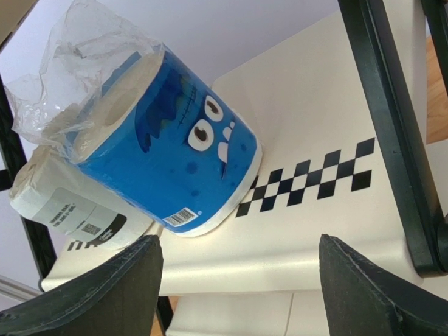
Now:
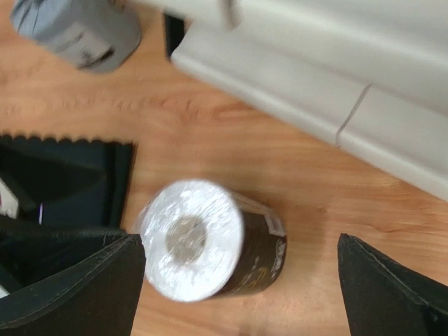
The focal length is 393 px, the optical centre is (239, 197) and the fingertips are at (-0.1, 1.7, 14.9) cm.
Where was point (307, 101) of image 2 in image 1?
[252, 330]
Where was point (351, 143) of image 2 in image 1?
out of view
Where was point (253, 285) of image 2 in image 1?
out of view
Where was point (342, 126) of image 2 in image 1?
out of view
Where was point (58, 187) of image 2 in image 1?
out of view
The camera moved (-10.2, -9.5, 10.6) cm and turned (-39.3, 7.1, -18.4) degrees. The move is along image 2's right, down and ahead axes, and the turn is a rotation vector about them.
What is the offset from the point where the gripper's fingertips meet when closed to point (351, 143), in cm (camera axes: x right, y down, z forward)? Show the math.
Match in image 1: out of view, so can't triangulate
Depth ~ 34.9 cm
Right of the camera = (x - centre x) * depth / focal length = (351 - 239) * 34.9 / 393 = 9.9 cm
Down from the camera = (y - centre y) * depth / focal length = (143 - 197) * 34.9 / 393 = -4.8 cm
From the fingertips = (right, down, depth) - fingertips = (9.9, -4.8, 34.9) - (-0.1, 1.7, 14.9) = (10.0, -6.5, 20.0) cm
Between the fingers? no
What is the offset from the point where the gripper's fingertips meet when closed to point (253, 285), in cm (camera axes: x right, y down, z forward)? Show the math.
Match in image 1: out of view, so can't triangulate
Depth ~ 34.8 cm
Right of the camera = (x - centre x) * depth / focal length = (253 - 239) * 34.8 / 393 = 1.2 cm
Down from the camera = (y - centre y) * depth / focal length = (285 - 197) * 34.8 / 393 = 7.8 cm
From the fingertips = (right, down, depth) - fingertips = (1.2, 7.8, 34.8) - (-0.1, 1.7, 14.9) = (1.3, 6.1, 19.9) cm
Between the fingers? no
